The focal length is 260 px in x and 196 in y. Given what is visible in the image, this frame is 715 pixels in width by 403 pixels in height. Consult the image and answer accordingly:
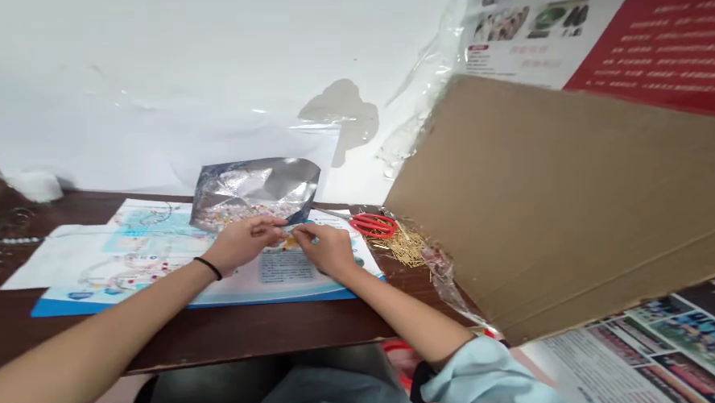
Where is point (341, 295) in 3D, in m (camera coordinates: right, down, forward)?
(-0.022, 0.175, 0.339)

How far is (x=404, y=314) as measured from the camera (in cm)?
29.0

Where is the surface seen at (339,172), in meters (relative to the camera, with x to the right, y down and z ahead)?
(-0.039, -0.078, 0.557)

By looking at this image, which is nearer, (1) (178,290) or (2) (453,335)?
(1) (178,290)

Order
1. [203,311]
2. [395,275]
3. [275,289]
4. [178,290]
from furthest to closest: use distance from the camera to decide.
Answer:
[395,275], [275,289], [203,311], [178,290]

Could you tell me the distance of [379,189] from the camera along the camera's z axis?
0.624m

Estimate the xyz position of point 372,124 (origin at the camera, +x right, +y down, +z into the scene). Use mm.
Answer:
(25, -182, 515)

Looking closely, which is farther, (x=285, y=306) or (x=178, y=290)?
(x=285, y=306)

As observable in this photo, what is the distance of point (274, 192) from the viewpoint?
0.523 metres

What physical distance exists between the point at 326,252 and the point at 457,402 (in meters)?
0.251

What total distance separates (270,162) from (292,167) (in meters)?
0.045

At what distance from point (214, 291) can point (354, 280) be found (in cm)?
18.6

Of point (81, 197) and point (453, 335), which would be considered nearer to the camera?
point (453, 335)

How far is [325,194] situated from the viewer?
59.1 centimetres

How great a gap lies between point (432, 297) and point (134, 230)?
0.489m

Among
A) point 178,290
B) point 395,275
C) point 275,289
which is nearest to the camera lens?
point 178,290

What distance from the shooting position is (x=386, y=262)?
0.443m

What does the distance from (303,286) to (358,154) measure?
35.6 cm

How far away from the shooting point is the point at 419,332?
0.904 ft

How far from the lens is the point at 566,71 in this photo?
1.128 ft

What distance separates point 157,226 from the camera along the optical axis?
1.289 feet

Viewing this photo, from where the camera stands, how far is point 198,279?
0.838 ft

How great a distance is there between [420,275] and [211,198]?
1.348ft
